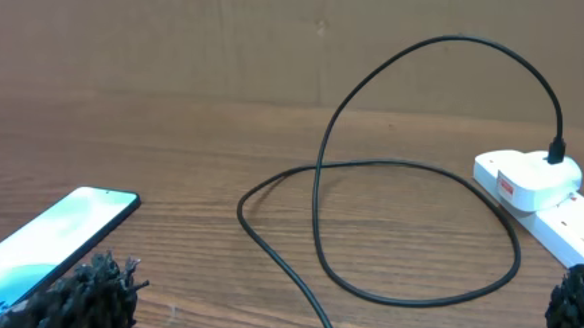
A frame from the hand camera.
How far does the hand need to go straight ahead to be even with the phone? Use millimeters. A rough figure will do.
Roughly 198 mm.
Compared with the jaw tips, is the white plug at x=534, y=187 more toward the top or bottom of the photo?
Top.
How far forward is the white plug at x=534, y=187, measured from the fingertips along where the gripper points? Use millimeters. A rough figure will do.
Roughly 244 mm.
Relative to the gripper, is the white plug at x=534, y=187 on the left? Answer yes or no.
No.
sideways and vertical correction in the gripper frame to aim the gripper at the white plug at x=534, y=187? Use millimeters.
Right: 153 mm, then down: 130 mm.
